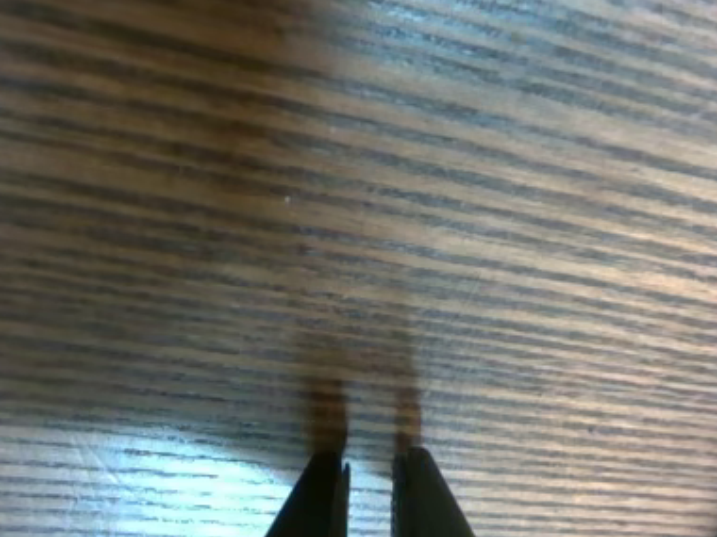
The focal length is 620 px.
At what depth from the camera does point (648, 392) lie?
0.332 feet

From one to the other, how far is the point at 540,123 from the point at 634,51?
1.4 cm

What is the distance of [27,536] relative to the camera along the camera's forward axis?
9.5cm

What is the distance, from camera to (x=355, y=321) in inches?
3.40

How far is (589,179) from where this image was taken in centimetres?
8.2

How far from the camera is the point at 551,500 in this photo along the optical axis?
0.11 metres

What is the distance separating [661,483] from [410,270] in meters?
0.07

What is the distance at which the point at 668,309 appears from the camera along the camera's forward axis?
9.4cm

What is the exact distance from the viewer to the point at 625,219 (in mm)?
86

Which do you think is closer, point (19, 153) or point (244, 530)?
point (19, 153)

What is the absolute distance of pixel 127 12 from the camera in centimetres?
6.5

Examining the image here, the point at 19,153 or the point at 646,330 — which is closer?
the point at 19,153

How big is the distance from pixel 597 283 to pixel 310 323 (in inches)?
1.67

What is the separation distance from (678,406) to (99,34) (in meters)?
0.10

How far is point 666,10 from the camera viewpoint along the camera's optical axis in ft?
0.24

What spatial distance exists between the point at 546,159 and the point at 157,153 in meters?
0.05

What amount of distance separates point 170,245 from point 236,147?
15 millimetres

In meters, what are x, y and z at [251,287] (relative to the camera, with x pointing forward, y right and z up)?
(0.082, -0.014, -0.002)

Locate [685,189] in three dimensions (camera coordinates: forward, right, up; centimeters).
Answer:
(8.5, 4.6, 1.1)

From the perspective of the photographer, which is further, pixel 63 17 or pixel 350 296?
pixel 350 296

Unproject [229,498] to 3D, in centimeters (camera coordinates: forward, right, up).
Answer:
(9.7, -2.0, -3.6)
